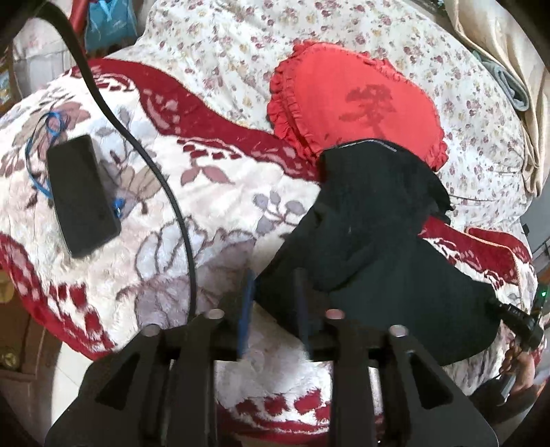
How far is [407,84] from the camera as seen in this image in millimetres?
312

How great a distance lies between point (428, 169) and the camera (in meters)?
0.36

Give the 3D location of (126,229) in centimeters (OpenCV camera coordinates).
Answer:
(-17.0, 0.5, 20.4)

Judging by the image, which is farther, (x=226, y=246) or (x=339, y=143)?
(x=339, y=143)

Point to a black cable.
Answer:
(151,165)

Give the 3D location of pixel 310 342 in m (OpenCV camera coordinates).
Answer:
(0.014, 0.043, 0.068)

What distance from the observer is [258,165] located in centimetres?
31.1

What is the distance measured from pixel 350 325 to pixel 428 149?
0.47 metres

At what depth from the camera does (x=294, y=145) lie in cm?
37.1

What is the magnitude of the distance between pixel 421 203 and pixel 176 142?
479 mm

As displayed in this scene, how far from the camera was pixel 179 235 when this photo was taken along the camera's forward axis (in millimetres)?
214

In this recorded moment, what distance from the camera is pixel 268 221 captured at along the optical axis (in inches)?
9.96

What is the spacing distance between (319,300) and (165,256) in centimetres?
16.9

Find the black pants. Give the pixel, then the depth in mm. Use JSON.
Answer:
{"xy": [371, 248], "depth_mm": 233}

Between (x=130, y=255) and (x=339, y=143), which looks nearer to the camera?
(x=130, y=255)

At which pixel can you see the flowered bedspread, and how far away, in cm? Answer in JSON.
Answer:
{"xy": [223, 52], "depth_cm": 38.7}

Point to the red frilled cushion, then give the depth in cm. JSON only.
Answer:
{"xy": [354, 103], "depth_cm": 32.2}

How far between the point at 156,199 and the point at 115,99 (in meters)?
0.22

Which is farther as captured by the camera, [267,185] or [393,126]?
[393,126]

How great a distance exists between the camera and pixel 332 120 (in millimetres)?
335

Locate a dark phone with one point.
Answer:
(83, 196)

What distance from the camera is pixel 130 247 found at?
0.20m

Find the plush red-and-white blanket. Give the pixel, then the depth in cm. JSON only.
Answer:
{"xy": [157, 243], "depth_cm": 20.3}
